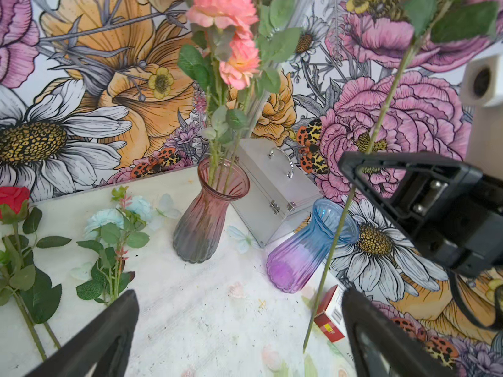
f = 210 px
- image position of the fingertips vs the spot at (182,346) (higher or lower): Higher.
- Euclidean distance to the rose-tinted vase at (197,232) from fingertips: 13.3 inches.
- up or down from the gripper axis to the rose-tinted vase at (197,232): Down.
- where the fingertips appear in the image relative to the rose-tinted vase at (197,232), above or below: Below.
